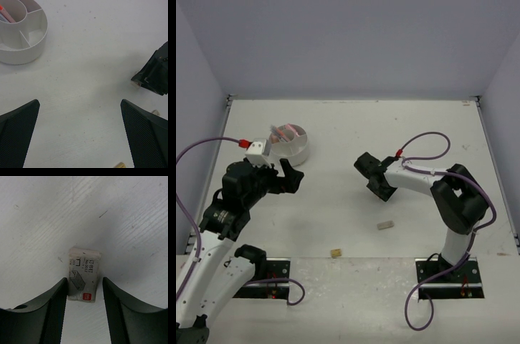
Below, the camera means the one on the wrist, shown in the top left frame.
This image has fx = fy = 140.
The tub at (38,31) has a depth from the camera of 369 millimeters.
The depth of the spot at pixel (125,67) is 464 millimeters.
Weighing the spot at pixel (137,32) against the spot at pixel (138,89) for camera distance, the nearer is the spot at pixel (138,89).
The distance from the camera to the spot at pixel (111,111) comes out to 402 millimeters.
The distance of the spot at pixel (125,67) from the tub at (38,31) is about 294 millimeters.
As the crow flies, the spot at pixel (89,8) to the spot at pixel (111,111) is 365 millimeters.
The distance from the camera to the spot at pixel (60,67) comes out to 390 millimeters.
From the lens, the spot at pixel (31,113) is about 127 millimeters away.
